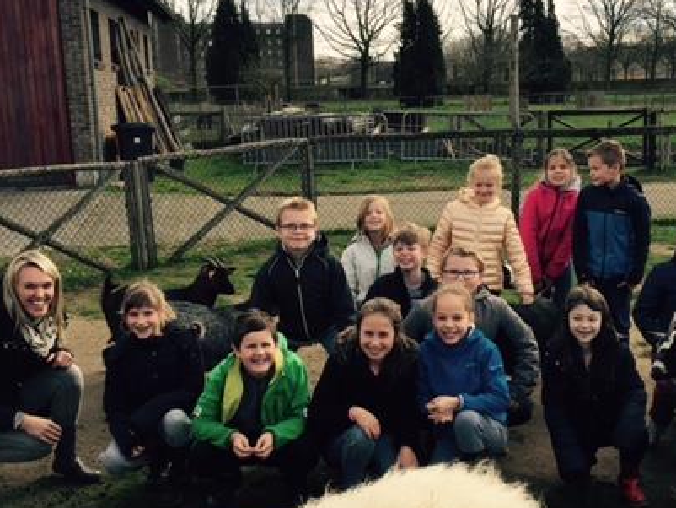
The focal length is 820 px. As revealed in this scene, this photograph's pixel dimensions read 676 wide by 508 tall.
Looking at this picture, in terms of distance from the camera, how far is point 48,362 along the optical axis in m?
5.00

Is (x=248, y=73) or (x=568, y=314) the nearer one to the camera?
(x=568, y=314)

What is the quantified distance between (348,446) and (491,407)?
81cm

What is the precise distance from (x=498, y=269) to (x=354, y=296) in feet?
3.72

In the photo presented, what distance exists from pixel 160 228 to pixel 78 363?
17.4ft

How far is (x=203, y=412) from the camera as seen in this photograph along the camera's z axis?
4.51 m

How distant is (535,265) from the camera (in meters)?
6.82

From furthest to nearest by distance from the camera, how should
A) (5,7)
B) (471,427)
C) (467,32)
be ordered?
(467,32) > (5,7) > (471,427)

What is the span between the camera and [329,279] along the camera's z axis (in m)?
5.98

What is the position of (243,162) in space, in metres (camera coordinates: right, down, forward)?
(-2.50, -2.43, 22.19)

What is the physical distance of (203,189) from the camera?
1124 cm

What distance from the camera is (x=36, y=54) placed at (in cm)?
1685

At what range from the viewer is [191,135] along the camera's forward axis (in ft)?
105

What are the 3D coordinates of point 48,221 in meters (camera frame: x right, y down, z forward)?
(-4.79, -0.53, 14.02)

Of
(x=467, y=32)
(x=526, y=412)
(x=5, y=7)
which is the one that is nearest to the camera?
(x=526, y=412)

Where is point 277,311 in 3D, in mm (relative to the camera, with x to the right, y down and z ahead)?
(-437, 418, 6031)

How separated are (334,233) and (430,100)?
39859mm

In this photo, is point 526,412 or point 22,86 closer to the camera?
point 526,412

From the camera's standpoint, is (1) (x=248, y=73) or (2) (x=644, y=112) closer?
(2) (x=644, y=112)

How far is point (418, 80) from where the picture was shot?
53.5 metres

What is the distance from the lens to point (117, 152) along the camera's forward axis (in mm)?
19380

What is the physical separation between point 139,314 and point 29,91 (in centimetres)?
1359

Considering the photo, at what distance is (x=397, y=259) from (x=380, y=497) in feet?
10.2
